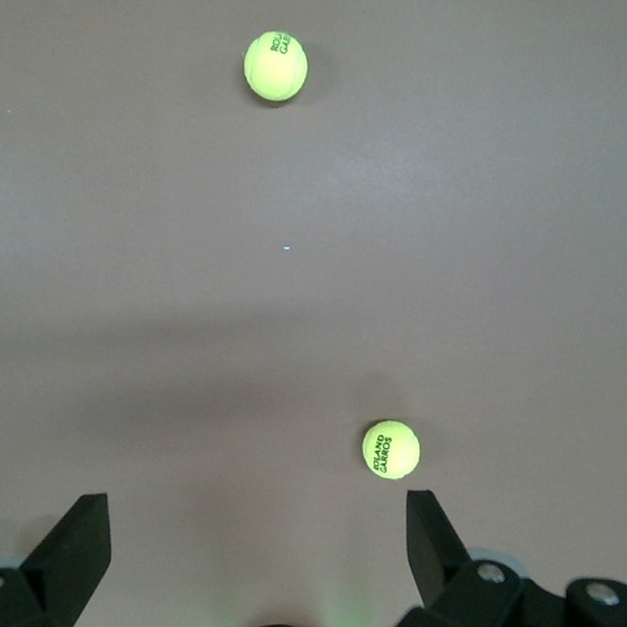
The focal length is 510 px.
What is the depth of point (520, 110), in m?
0.581
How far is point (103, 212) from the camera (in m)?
0.610
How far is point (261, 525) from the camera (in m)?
0.675
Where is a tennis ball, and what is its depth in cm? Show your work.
Location: (276, 58)
Edge pixels: (244, 66), (306, 66)
Apparent size = 306 - 244 = 62 px
True size ≈ 6.6 cm
Distance from the camera = focal length × true size / apparent size = 510 × 6.6 / 62 = 54.3 cm
